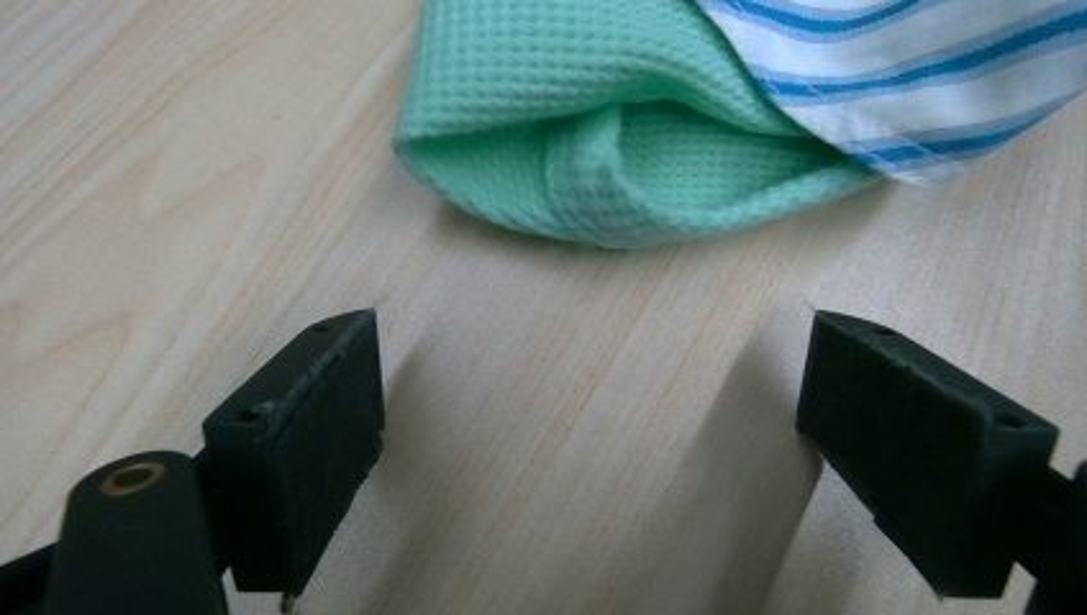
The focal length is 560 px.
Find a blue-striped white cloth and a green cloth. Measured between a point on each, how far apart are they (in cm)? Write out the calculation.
Blue-striped white cloth: pixel (916, 80), depth ≈ 10.8 cm
Green cloth: pixel (593, 129), depth ≈ 10.4 cm
Gap in the image plane ≈ 6.5 cm
Depth gap = 10.8 - 10.4 = 0.4 cm
Total distance = √(gap in the image plane² + depth gap²) = √(6.5² + 0.4²) = 6.5 cm
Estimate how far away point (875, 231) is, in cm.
11.6
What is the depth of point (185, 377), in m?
0.109
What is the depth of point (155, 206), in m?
0.121
